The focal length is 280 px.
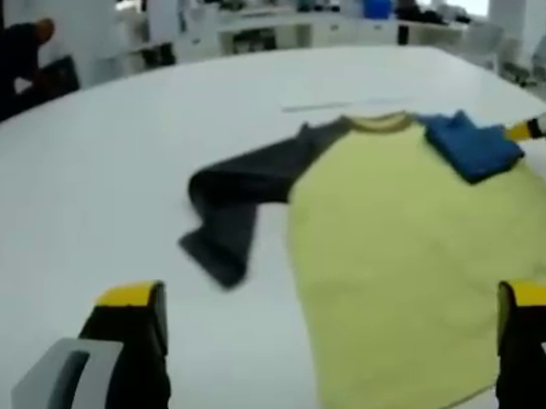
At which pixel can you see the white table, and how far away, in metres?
(91, 173), 0.433 metres

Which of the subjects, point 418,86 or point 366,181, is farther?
point 418,86

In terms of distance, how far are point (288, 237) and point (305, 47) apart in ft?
8.71

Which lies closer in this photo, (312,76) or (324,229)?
(324,229)

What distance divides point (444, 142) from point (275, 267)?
0.29 meters

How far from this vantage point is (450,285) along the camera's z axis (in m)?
0.21

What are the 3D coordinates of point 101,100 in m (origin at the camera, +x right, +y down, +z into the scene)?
(-0.597, -0.311, 0.784)

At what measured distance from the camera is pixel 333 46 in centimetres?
209.9

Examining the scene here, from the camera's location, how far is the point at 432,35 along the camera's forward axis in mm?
2354

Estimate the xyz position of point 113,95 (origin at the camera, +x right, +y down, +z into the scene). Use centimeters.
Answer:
(-56.3, -33.6, 80.7)

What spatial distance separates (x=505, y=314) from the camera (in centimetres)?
6.9

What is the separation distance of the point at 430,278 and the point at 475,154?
0.22m

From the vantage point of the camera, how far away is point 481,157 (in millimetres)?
311

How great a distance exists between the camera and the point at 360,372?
0.17m

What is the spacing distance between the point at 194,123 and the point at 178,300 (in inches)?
14.90

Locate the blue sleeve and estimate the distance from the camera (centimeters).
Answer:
(474, 143), 33.2 centimeters

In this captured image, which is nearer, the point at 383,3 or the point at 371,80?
the point at 371,80

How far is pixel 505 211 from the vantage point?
9.85 inches

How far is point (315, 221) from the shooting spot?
29.4 cm

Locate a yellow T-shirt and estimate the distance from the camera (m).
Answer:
(426,253), 0.238 m
